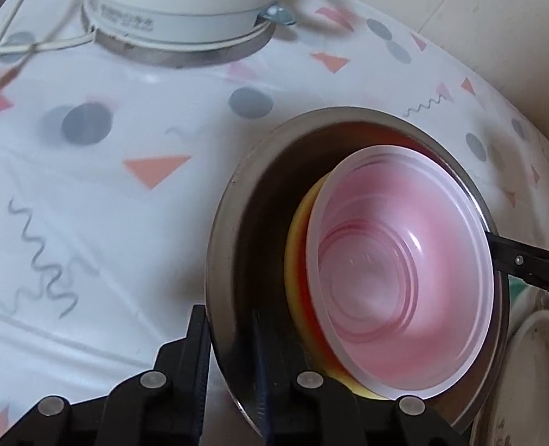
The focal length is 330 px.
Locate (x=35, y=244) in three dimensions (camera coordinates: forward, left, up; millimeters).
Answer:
(135, 119, -11)

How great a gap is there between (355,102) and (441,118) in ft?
0.34

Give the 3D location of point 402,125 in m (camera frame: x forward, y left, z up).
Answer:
(0.166, -0.071, 0.052)

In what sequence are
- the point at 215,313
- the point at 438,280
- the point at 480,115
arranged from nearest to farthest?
the point at 215,313 < the point at 438,280 < the point at 480,115

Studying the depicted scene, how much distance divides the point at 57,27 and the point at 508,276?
1.152ft

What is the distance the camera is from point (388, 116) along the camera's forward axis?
164mm

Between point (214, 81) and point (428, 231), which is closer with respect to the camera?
point (428, 231)

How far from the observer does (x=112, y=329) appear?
0.449ft

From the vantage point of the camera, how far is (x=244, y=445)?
5.41 inches

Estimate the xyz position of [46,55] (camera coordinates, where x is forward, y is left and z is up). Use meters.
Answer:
(0.167, 0.151, 0.118)

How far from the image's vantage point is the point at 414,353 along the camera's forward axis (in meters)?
0.15

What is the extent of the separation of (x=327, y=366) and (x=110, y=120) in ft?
0.55

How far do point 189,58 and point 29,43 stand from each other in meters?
0.12

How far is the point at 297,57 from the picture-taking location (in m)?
0.23

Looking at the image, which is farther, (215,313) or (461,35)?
(461,35)

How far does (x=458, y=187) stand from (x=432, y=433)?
133 mm

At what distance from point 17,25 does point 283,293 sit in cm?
27.1

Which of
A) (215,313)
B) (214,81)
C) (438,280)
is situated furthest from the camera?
(214,81)

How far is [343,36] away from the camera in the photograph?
260 mm

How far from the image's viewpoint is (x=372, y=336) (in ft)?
0.54

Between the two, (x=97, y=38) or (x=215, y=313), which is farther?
(x=97, y=38)

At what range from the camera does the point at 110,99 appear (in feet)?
0.57

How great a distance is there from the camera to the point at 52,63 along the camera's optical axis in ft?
0.55
